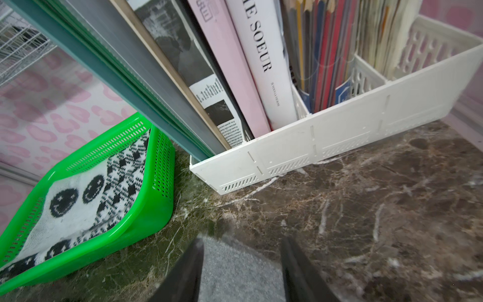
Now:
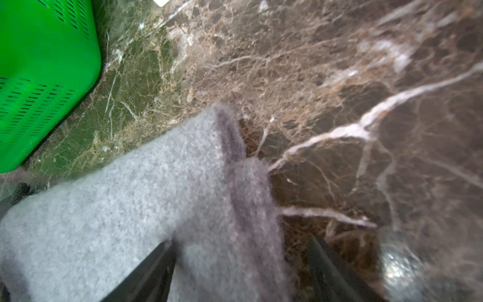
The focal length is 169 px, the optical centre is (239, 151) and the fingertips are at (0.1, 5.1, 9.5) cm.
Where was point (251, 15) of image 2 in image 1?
[276, 225]
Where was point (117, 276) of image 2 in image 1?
out of view
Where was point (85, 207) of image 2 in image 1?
out of view
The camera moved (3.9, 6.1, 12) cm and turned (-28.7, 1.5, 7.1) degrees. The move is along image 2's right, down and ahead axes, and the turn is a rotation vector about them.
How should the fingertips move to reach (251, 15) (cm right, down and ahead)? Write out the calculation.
In image 1: (276, 225)
Lens distortion: small, but non-square pixels can throw off triangulation
Depth: about 12.7 cm
Right of the camera: about 0.9 cm
Down from the camera: about -9.5 cm
Offset = (right, down, depth) - fingertips = (0.9, -9.5, 12.7) - (0.1, 5.1, 9.5) = (0.8, -14.6, 3.2) cm
Between the fingers? no
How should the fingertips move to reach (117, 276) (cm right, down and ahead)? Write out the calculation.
In image 1: out of view, so can't triangulate
Depth: about 10.7 cm
Right of the camera: about -7.8 cm
Down from the camera: about 7.4 cm
Offset = (right, down, depth) - fingertips = (-7.8, 7.4, 10.7) - (0.1, 5.1, 9.5) = (-7.9, 2.3, 1.2) cm
Between the fingers? no
